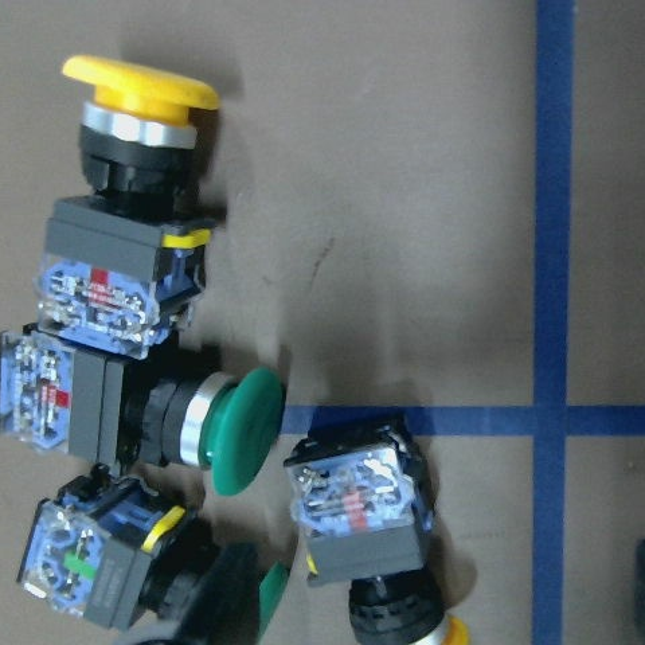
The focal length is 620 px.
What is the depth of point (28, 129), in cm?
19.2
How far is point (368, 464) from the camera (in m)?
0.176
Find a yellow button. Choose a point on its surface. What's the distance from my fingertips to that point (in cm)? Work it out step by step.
Where the fingertips would meet: at (449, 548), depth ≈ 16.0 cm
Yellow button: at (145, 93), depth ≈ 15.7 cm
Ahead = object depth − fingertip depth = 15.7 − 16.0 = -0.3 cm
Right of the fingertips ≈ -7.7 cm
Down from the fingertips ≈ -11.6 cm
Straight-line distance = √(ahead² + right² + down²) = √((-0.3)² + (-7.7)² + (-11.6)²) = 13.9 cm
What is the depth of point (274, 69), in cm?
18.0
